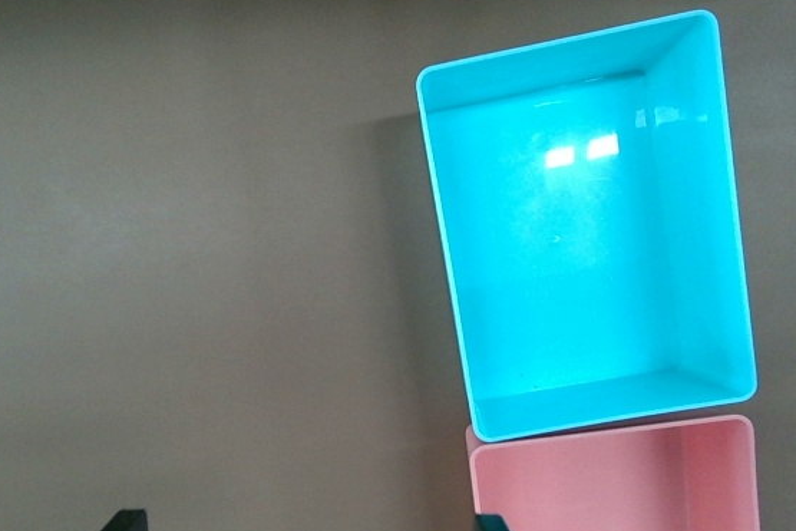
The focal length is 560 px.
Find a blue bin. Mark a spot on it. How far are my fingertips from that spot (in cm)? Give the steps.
Where the fingertips would meet: pixel (315, 527), depth ≈ 16.4 cm
Blue bin: pixel (580, 149), depth ≈ 55.1 cm
Ahead = object depth - fingertip depth = 55.1 - 16.4 = 38.7 cm
Right of the fingertips ≈ 23.8 cm
Down from the fingertips ≈ -23.5 cm
Straight-line distance = √(ahead² + right² + down²) = √(38.7² + 23.8² + (-23.5)²) = 51.2 cm
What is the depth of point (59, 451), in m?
0.618
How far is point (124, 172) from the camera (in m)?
0.581
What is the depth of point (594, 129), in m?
0.548
